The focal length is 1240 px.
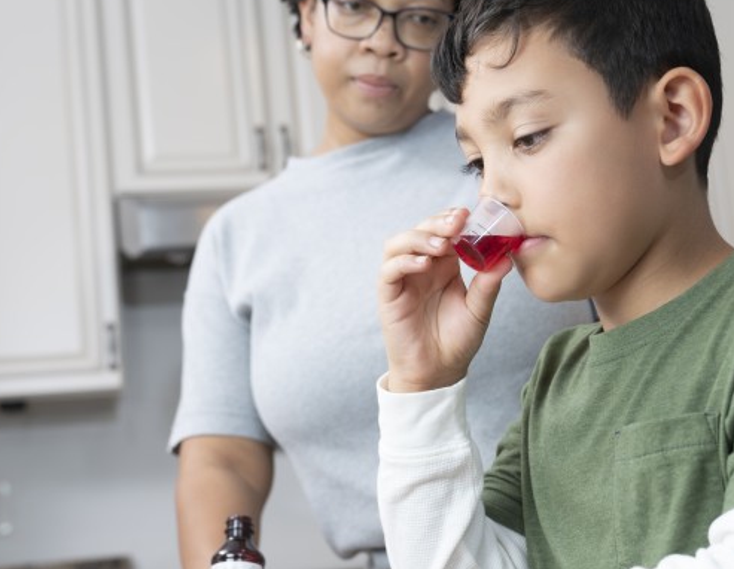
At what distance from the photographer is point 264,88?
3.25m

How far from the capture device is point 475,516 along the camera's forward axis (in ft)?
2.87

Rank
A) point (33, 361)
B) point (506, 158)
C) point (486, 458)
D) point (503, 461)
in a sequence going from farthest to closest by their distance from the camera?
point (33, 361) > point (486, 458) > point (503, 461) > point (506, 158)

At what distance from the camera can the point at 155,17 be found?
3232 millimetres

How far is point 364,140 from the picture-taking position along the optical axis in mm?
1419

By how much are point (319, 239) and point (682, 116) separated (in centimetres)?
57

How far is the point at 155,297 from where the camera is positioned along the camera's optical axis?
3457 mm

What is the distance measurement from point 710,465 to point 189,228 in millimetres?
2405

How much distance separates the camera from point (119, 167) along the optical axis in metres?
3.15

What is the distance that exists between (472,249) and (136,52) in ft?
8.28

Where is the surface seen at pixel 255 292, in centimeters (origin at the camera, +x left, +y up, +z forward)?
(12, -1, 136)

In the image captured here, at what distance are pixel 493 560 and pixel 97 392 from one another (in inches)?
94.9

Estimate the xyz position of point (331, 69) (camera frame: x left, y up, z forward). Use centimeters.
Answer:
(4, 23, 135)

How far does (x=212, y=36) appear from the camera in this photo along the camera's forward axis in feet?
10.7

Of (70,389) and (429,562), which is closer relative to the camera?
(429,562)

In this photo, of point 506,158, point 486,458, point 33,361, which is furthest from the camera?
point 33,361

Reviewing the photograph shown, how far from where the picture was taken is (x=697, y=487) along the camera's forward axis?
74 cm

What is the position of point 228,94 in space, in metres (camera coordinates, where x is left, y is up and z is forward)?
(0.36, 0.49, 3.23)

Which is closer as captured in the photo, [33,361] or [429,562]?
[429,562]

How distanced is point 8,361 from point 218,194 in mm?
655

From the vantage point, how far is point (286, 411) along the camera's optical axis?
1304 mm

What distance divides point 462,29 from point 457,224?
0.18m

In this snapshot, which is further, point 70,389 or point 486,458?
point 70,389
